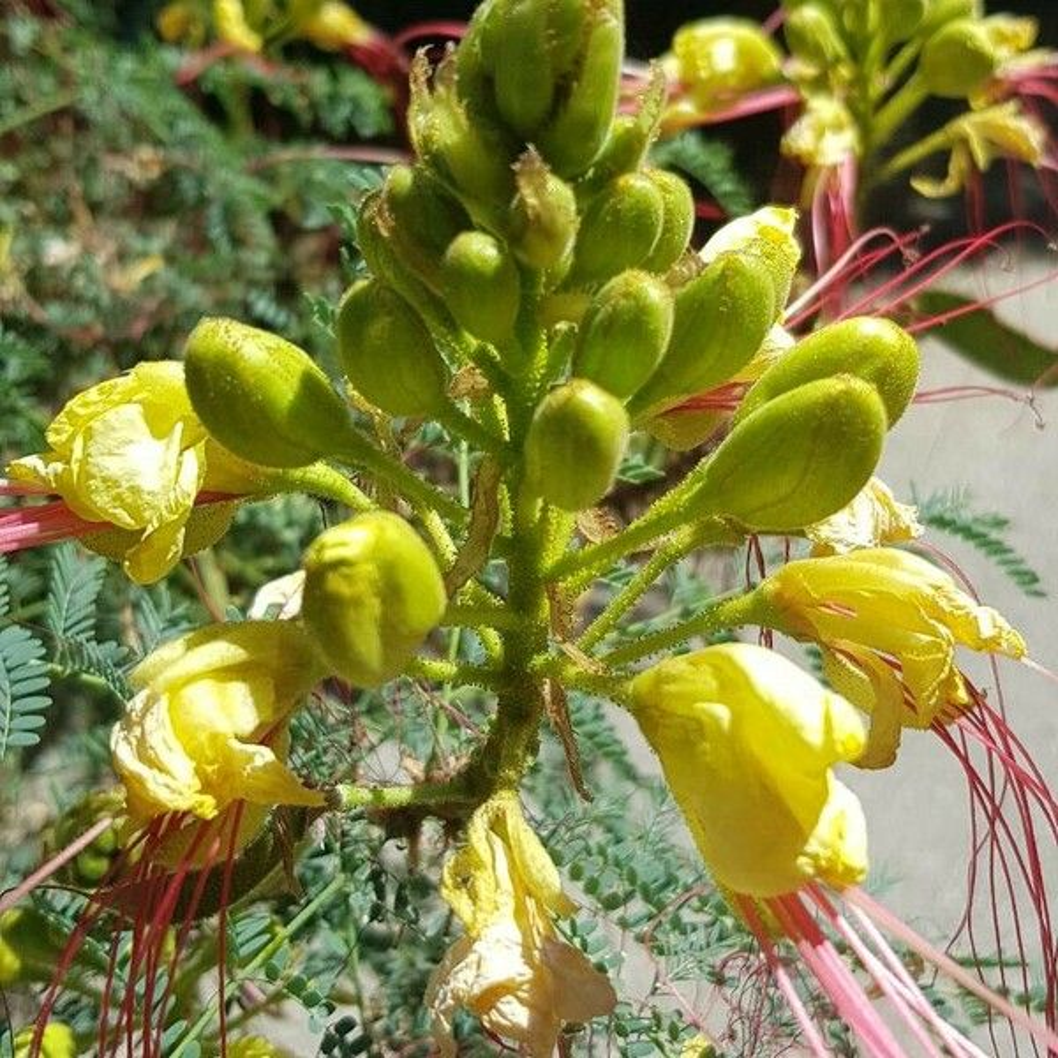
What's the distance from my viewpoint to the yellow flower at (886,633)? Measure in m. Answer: around 0.231 metres
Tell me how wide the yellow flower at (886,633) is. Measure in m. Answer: around 0.022 metres
